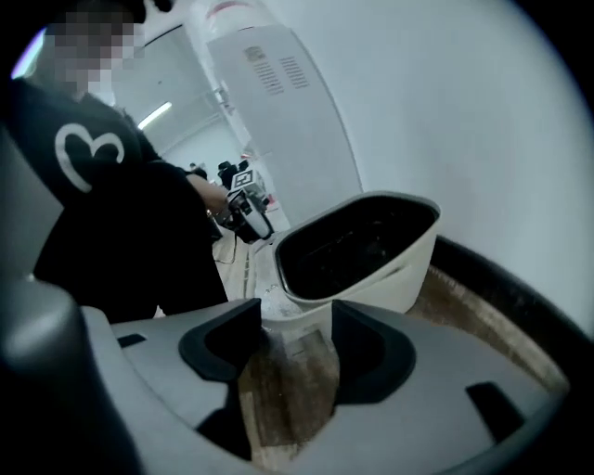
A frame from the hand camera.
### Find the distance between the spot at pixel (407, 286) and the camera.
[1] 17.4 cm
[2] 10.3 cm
1

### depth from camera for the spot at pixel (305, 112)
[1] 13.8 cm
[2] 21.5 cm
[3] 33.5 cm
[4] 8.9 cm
3

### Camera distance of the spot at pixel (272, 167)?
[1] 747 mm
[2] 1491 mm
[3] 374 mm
3

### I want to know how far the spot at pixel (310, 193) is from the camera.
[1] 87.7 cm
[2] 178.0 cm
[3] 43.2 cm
3

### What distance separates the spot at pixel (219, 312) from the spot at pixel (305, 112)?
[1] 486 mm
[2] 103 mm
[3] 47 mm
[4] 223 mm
1

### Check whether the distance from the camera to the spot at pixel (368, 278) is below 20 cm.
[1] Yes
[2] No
1

